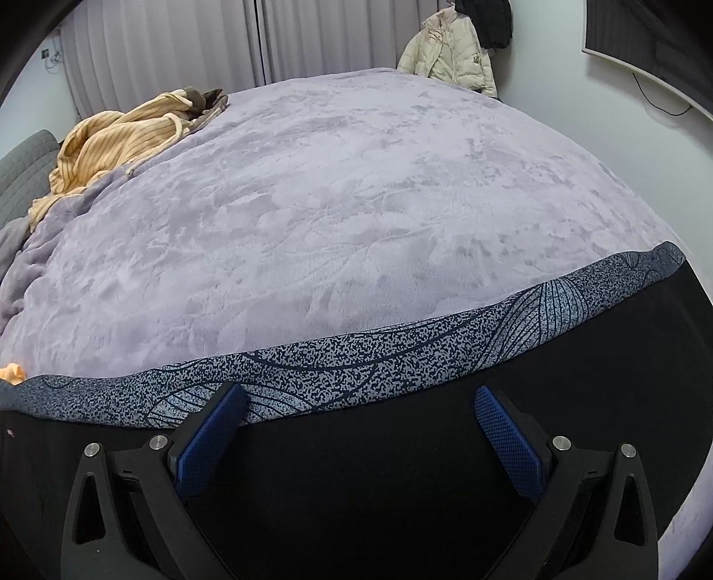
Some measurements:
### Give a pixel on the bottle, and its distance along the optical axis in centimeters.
This image doesn't seem to have a bottle in it.

